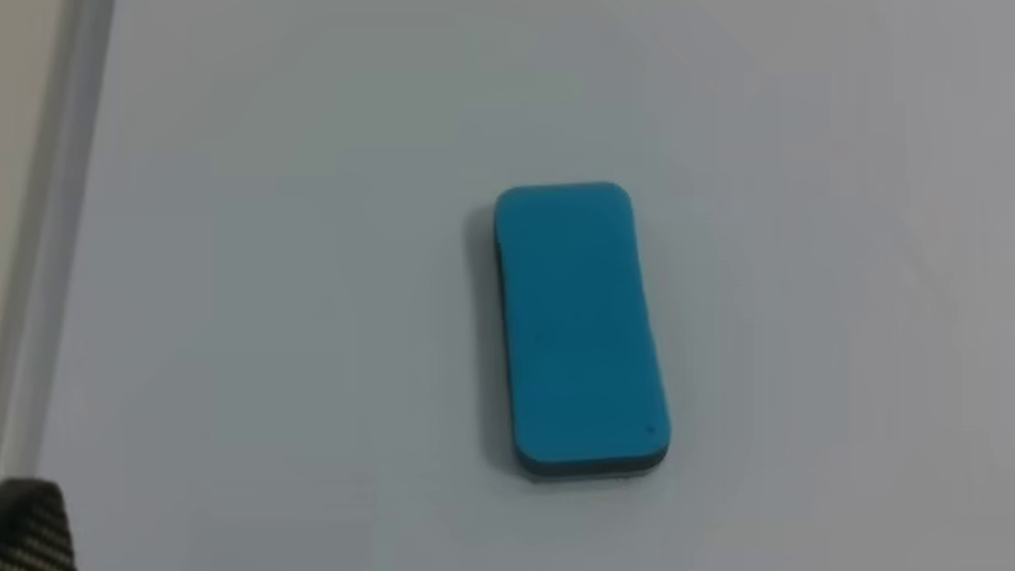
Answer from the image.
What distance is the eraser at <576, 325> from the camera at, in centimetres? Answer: 38.6 cm
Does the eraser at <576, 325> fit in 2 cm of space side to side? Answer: no
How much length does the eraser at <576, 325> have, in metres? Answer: 0.102 m
